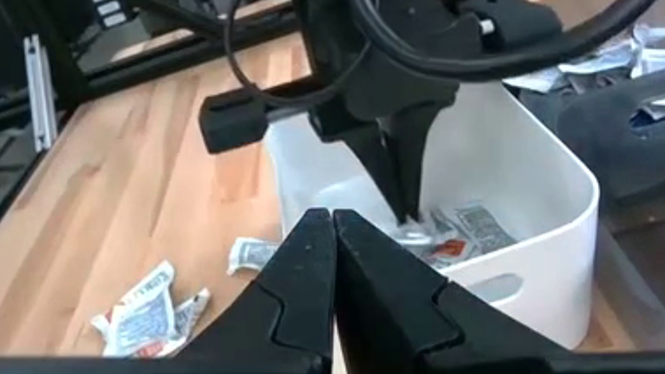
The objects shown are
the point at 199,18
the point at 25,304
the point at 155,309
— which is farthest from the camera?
the point at 199,18

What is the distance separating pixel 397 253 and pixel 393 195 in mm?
229

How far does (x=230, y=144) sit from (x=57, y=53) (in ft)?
1.787

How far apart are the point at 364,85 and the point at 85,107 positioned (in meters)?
0.584

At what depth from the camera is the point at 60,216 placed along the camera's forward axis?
504 mm

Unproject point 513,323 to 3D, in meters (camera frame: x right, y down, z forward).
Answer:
(0.021, 0.016, 0.069)

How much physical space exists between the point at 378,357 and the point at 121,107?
672mm

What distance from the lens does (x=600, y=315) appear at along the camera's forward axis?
0.269 meters

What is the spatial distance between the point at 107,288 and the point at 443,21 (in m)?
0.301

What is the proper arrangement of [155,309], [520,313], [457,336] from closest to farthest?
[457,336]
[520,313]
[155,309]

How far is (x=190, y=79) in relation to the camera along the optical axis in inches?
27.08

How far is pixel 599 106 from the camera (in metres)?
0.270

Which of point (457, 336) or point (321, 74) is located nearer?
point (457, 336)

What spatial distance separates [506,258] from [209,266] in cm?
22.9

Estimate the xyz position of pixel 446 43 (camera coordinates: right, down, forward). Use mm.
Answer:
(45, -57, 225)

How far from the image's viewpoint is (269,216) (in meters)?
0.412

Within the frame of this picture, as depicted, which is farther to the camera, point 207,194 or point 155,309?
point 207,194

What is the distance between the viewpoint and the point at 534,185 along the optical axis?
0.297 metres

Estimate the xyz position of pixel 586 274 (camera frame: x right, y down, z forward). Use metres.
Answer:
(0.100, 0.034, 0.237)

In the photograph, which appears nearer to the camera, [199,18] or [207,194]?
[207,194]

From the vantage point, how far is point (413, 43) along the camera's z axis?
223mm

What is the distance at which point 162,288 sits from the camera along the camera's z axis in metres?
0.374

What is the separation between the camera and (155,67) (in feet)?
2.360
